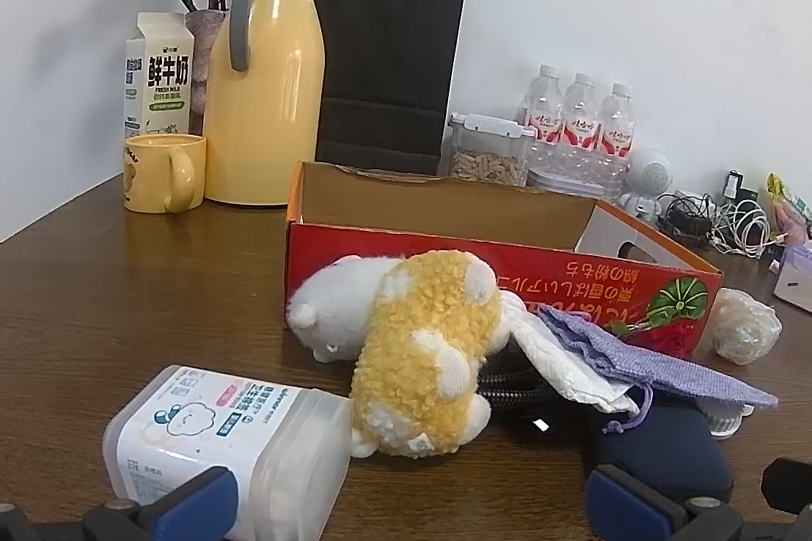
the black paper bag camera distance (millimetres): 651
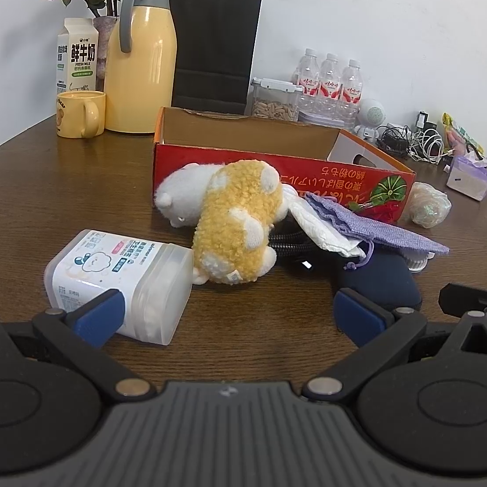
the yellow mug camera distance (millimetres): 516
